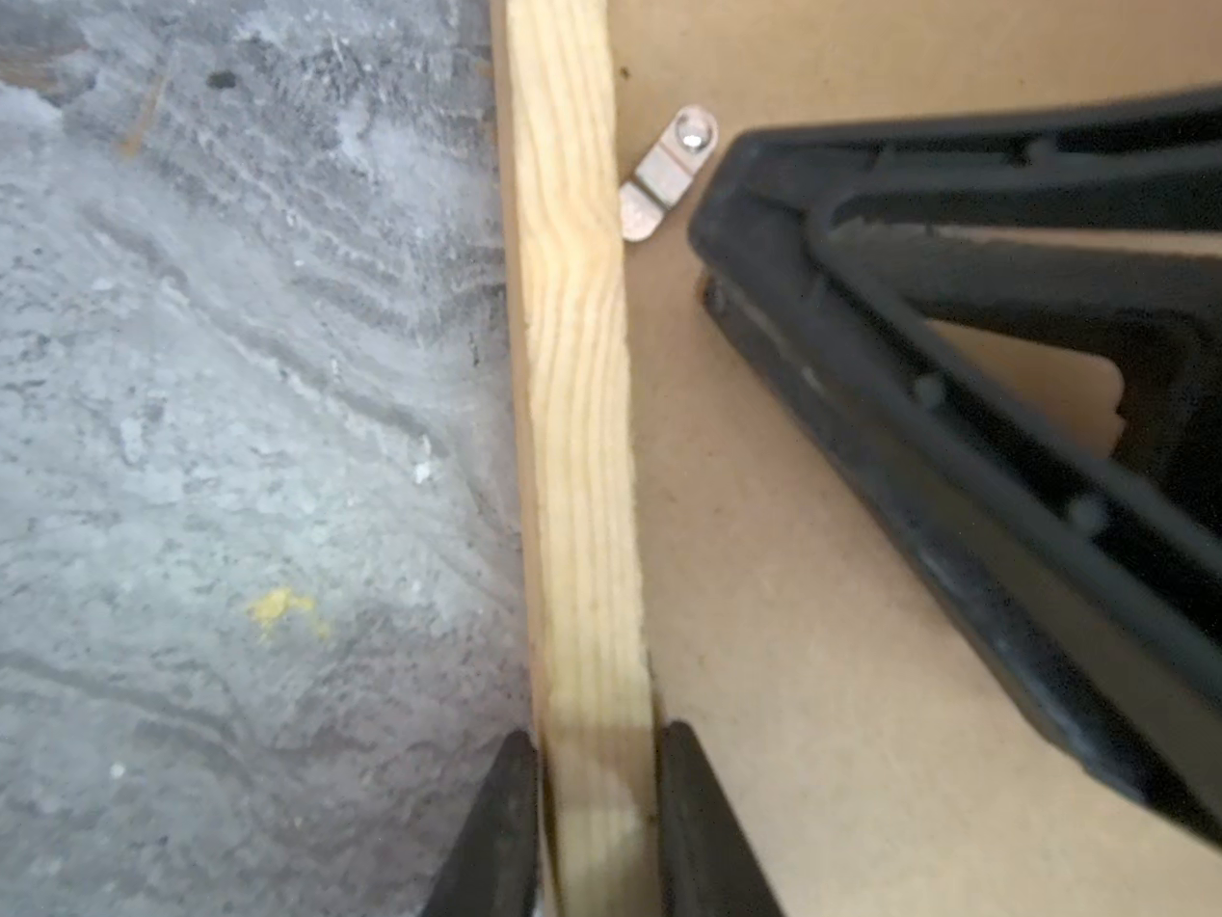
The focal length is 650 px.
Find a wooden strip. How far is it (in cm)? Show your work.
Pixel: (604, 820)
Edge pixels: (513, 379), (629, 371)
Apparent size = sqrt((629 - 513)^2 + (379 - 371)^2) = 116 px
Physical size ≈ 1.5 cm
Depth = focal length * physical size / apparent size = 650 * 1.5 / 116 = 8.4 cm
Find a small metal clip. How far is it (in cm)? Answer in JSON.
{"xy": [661, 176], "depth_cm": 10.1}
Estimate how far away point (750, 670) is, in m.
0.105
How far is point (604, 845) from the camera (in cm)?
8.2
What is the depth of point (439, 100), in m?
0.103
